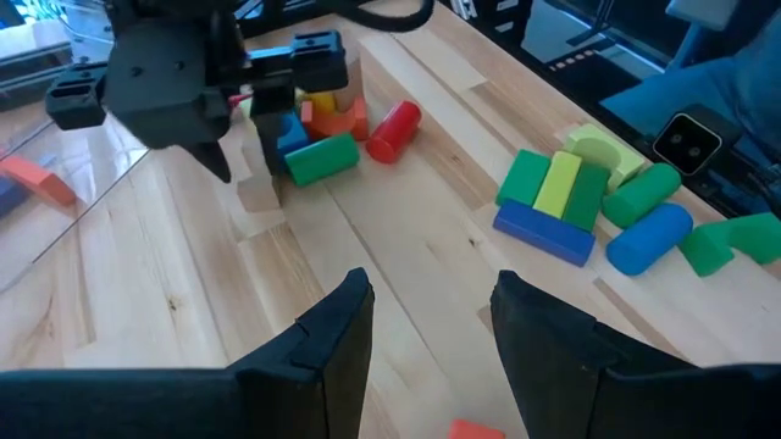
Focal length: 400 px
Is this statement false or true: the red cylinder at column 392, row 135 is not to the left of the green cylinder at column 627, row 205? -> False.
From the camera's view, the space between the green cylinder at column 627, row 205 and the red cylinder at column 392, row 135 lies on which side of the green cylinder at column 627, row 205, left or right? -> Left.
